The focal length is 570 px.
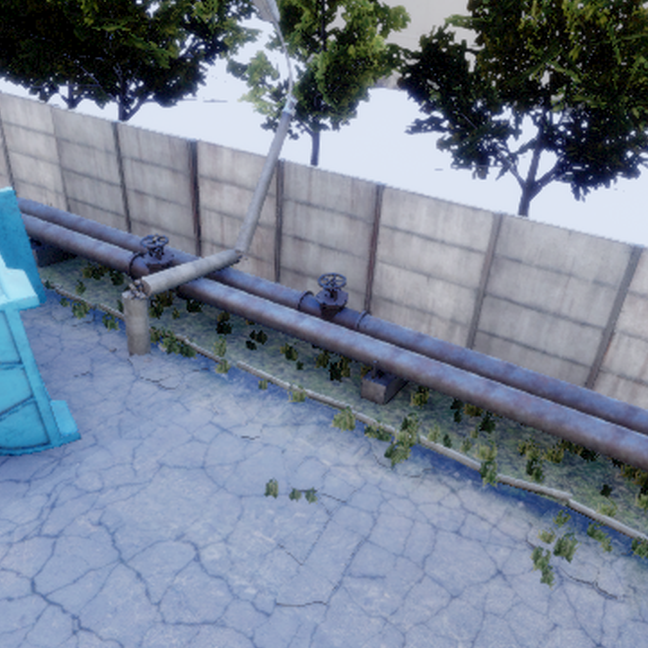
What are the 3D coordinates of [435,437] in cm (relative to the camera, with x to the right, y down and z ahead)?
(217, 220, 1075)

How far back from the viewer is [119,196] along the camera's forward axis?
1882 centimetres

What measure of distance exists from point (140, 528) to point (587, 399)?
820 centimetres

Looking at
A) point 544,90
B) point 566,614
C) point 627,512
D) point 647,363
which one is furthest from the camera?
point 544,90

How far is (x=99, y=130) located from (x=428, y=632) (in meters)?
16.6

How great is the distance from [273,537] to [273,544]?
0.14 m

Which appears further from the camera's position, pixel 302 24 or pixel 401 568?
pixel 302 24

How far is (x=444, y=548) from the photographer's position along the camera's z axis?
866 cm

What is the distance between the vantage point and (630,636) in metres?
7.39

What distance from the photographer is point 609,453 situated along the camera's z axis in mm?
9600

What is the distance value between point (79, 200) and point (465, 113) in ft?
41.9

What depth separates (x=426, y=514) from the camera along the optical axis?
9308 millimetres

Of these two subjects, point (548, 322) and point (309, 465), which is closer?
point (309, 465)

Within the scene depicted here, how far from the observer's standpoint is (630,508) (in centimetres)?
965

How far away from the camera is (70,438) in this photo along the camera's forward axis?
34.2 ft

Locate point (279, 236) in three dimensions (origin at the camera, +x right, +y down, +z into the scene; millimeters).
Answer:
(-1128, -2304, 15863)

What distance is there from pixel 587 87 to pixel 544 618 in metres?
12.7

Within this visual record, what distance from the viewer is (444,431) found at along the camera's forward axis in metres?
11.4

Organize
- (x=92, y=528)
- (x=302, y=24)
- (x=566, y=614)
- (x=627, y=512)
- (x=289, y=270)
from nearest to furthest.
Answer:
(x=566, y=614) < (x=92, y=528) < (x=627, y=512) < (x=289, y=270) < (x=302, y=24)

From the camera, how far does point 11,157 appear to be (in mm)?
21234

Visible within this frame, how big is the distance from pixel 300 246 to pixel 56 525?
9.19 m

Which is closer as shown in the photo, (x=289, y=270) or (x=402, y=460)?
(x=402, y=460)

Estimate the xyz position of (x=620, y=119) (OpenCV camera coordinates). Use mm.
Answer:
(7115, -4835, 13540)
